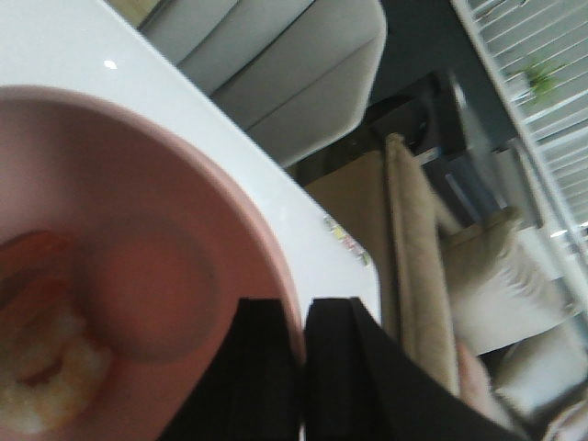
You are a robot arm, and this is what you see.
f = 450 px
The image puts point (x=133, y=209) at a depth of 167 mm.
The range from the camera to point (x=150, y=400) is 171 mm.
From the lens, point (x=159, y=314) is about 178 mm away.
